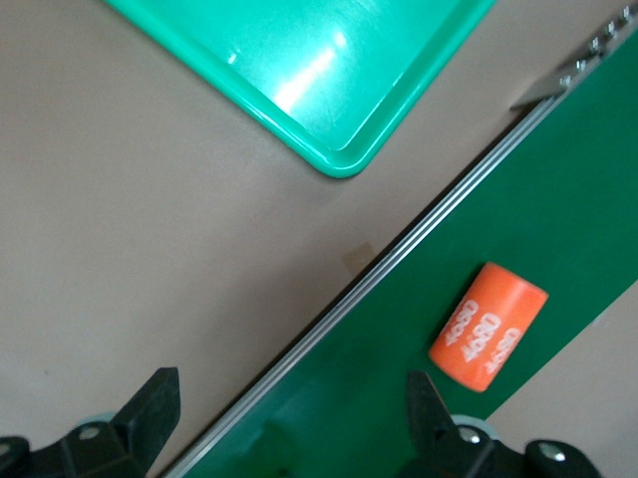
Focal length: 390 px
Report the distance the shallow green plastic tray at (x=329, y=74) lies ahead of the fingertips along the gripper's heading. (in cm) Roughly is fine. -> Roughly 18 cm.
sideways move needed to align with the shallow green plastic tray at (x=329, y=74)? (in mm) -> Close to 19 mm to the right.
